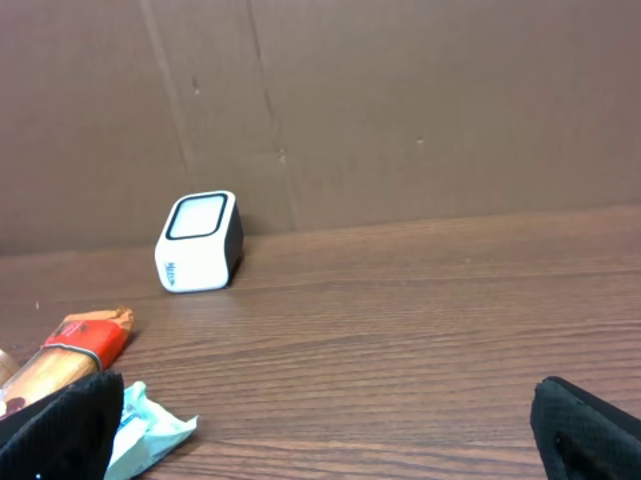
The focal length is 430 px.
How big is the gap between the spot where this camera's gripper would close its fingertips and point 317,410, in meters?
0.259

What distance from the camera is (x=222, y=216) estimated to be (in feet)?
1.814

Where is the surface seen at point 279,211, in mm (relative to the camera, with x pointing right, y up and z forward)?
(-62, 44, 663)

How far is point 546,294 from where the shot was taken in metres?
0.417

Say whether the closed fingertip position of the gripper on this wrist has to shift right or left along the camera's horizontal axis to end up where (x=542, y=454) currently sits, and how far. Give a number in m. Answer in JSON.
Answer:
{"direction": "right", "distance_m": 0.046}

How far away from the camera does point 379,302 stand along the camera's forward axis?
17.85 inches

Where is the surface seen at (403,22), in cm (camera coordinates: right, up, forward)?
(10.2, 26.6, 52.3)

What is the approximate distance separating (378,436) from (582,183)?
458mm

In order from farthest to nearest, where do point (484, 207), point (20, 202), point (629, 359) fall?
point (20, 202)
point (484, 207)
point (629, 359)

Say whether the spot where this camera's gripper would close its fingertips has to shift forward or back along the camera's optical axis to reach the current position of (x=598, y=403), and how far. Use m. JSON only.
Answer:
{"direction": "back", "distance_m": 0.019}

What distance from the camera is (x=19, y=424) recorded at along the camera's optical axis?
0.069 meters

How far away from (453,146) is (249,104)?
0.285 metres

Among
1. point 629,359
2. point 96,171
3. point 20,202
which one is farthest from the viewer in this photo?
point 20,202

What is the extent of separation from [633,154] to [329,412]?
19.91 inches

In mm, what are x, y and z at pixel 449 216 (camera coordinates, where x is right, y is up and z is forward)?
(185, 34, 618)

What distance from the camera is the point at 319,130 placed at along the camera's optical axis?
599 mm

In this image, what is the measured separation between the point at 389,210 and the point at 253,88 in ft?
0.837

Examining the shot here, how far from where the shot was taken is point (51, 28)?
60.5cm

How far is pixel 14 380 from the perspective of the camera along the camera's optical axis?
37.9cm

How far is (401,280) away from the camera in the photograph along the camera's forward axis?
0.485 m

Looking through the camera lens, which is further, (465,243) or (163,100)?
(163,100)

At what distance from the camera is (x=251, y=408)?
0.348 metres

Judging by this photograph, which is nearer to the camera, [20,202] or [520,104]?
[520,104]

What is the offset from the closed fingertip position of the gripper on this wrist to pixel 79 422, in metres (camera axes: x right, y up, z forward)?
(-0.046, 0.000, -0.014)

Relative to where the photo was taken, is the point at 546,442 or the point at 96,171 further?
the point at 96,171

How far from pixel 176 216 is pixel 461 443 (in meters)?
0.434

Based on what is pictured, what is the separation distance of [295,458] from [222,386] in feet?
0.352
